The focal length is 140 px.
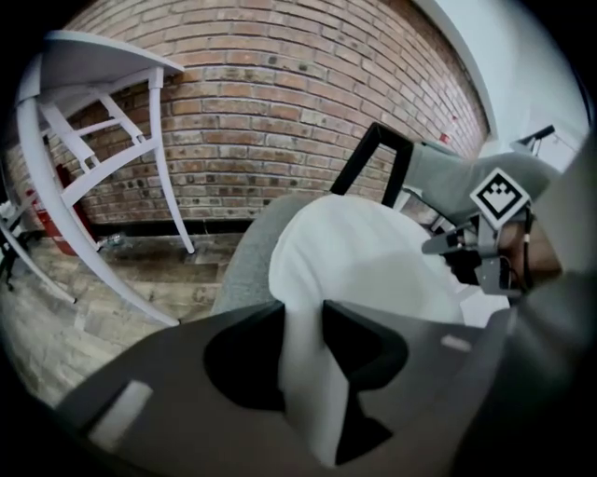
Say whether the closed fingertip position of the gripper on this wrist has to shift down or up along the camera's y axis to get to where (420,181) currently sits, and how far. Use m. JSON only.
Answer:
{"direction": "up", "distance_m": 0.177}

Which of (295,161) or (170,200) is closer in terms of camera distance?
(170,200)

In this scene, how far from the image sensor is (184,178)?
482 mm

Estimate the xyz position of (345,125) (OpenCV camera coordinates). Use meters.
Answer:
(0.196, -0.468, 0.498)

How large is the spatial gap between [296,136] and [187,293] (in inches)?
31.13

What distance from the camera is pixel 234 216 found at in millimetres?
695

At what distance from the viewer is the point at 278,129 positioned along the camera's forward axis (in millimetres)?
464

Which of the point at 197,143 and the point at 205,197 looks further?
the point at 205,197

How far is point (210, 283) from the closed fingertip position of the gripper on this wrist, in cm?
60.2

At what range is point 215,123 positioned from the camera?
385 millimetres

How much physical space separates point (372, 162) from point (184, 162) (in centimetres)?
88.8

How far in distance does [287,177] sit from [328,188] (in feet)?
0.76

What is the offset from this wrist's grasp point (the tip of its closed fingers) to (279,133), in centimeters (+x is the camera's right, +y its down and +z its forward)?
(-8.7, -44.6, 36.6)

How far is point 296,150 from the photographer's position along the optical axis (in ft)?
1.77

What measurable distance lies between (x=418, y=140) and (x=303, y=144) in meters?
0.71

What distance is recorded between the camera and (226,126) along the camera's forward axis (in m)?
0.40

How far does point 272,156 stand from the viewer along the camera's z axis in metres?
0.54

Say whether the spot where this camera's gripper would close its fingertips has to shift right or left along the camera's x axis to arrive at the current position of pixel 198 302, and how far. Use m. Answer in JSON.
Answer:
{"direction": "left", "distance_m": 0.420}

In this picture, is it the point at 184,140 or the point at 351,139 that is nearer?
the point at 184,140

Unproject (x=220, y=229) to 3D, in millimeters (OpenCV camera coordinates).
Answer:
(-432, -26, 712)

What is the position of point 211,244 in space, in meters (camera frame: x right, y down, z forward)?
(-0.466, 0.054, 0.671)

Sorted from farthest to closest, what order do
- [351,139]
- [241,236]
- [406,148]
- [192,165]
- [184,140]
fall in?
[241,236]
[351,139]
[192,165]
[184,140]
[406,148]

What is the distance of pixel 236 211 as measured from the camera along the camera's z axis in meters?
0.68

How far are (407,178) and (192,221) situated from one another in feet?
2.91

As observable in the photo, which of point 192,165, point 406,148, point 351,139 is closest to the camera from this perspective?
point 406,148

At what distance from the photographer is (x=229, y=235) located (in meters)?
0.74

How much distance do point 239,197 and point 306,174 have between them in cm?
33.4
